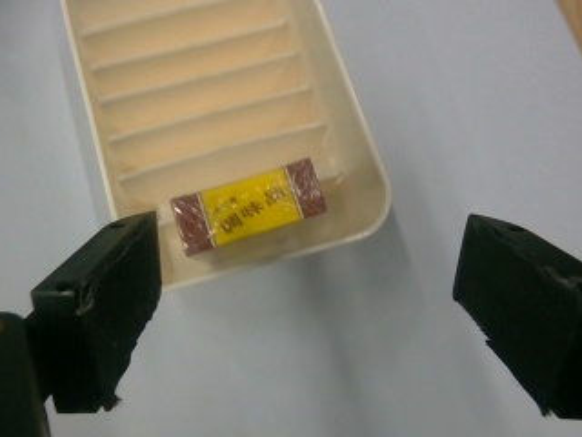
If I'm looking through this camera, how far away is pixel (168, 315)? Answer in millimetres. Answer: About 262 mm.
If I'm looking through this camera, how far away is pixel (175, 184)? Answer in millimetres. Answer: About 238 mm.
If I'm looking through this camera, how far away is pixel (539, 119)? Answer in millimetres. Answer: About 320 mm.
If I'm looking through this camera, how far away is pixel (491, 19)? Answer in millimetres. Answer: About 334 mm.
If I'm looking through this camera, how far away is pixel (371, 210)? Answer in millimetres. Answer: About 204 mm.
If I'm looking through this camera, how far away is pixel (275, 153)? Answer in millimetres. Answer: About 233 mm.
